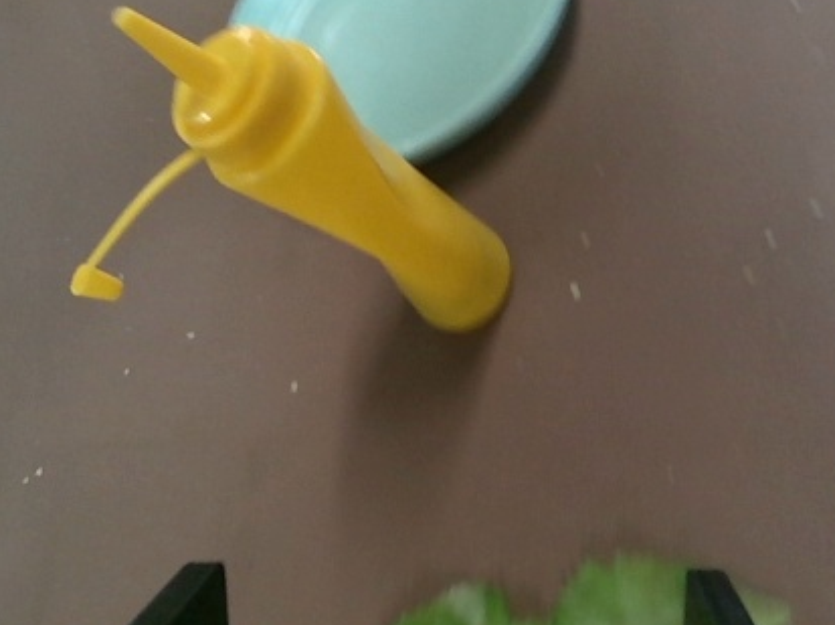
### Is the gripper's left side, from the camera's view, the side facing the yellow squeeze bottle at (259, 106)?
yes

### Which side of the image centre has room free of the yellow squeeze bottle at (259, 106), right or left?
right

